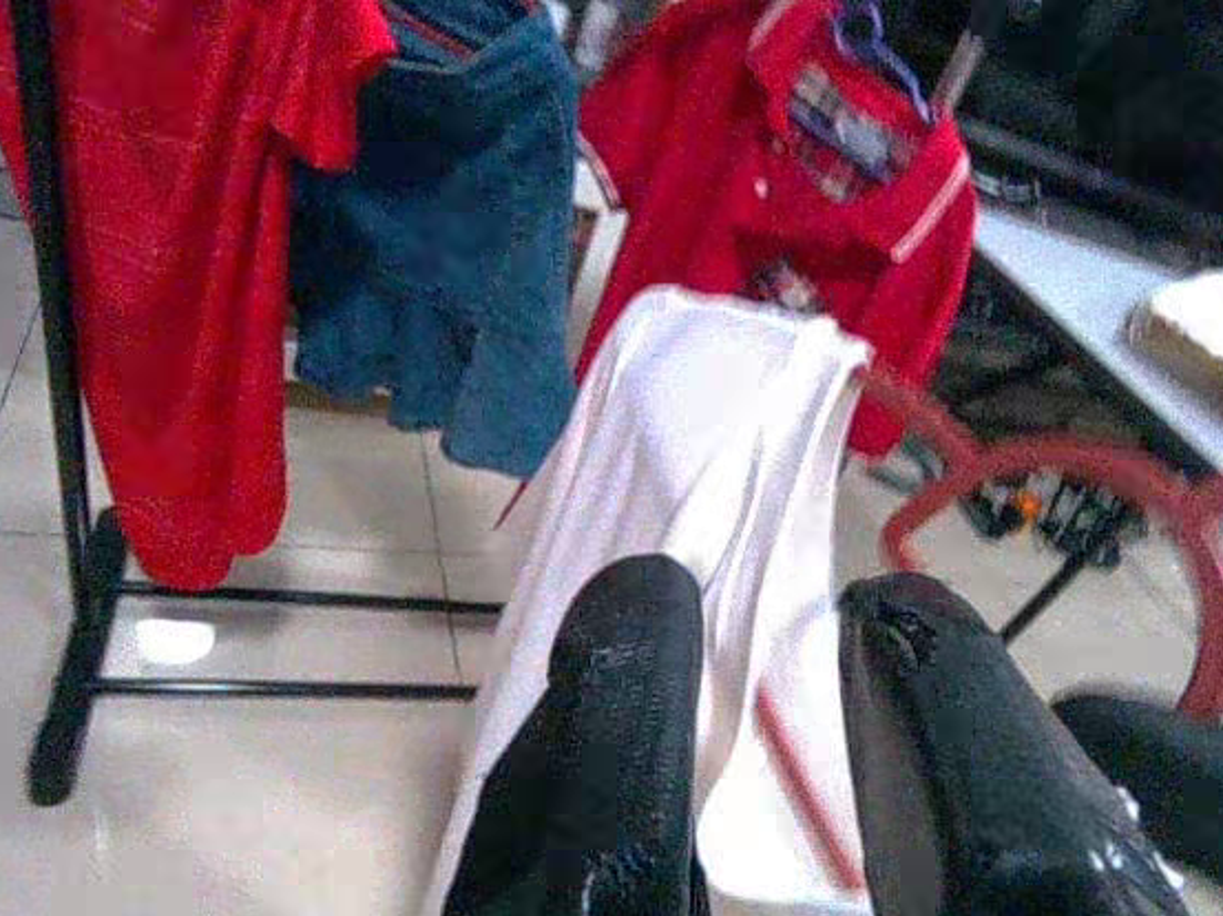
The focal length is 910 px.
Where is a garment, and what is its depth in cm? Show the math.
Location: (695, 142)
Opposite edges: (610, 189), (971, 192)
Size in the image = √((971 - 610)² + (192 - 189)²) = 361 px
True size ≈ 32.2 cm
Distance from the camera = focal length × true size / size in the image = 910 × 32.2 / 361 = 81.2 cm
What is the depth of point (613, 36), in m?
1.160
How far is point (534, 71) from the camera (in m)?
0.561
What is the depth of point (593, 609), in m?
0.083
